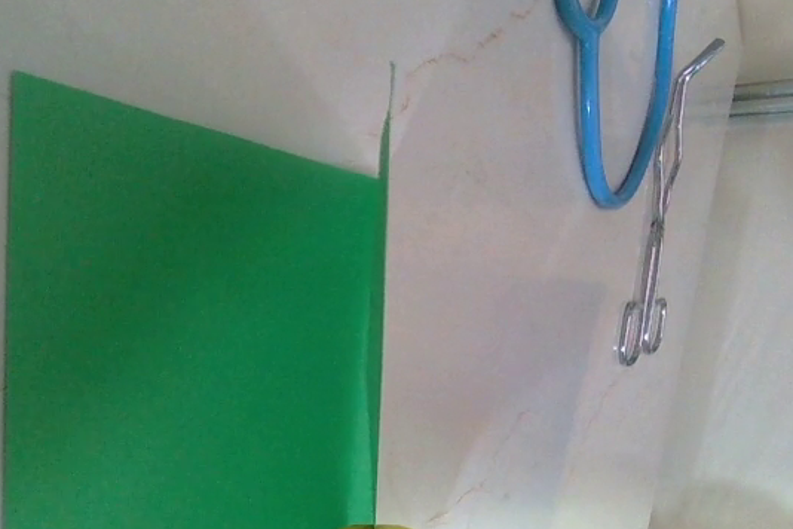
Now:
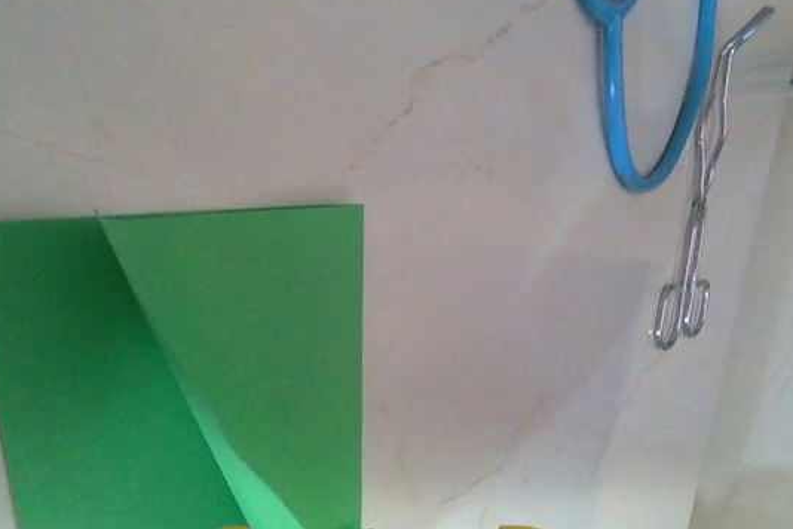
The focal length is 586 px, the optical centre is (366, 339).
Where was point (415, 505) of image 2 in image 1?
[401, 524]
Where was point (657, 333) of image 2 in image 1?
[621, 349]
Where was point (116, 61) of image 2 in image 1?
[110, 21]
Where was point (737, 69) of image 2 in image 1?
[688, 100]
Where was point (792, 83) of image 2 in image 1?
[731, 118]
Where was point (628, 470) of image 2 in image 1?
[595, 486]
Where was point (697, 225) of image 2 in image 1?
[656, 244]
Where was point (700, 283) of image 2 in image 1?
[658, 301]
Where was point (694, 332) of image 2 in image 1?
[652, 349]
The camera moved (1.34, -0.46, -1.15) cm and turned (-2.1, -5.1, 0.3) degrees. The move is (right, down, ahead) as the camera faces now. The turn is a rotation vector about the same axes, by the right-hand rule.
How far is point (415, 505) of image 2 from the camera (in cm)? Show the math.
Same point in image 1: (401, 524)
Lens distortion: small
With the camera's turn undone = (401, 524) rotated by (2.1, 5.1, -0.3) degrees = (454, 502)
Disparity in x = 454 - 415 = 39 px
Pixels from centre = 454 - 366 = 88 px
Depth = (focal length * move right - pixels from centre * move ahead) / disparity = (586 * 1.34 - 88 * (-1.15)) / 39 = (785.24 - (-101.2)) / 39 = 886.44 / 39 = 22.7 cm
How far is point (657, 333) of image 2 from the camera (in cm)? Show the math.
Same point in image 1: (621, 349)
Lens distortion: small
With the camera's turn undone = (621, 349) rotated by (2.1, 5.1, -0.3) degrees = (686, 326)
Disparity in x = 686 - 657 = 29 px
Pixels from centre = 686 - 366 = 320 px
Depth = (focal length * move right - pixels from centre * move ahead) / disparity = (586 * 1.34 - 320 * (-1.15)) / 29 = (785.24 - (-368)) / 29 = 1153.24 / 29 = 39.8 cm
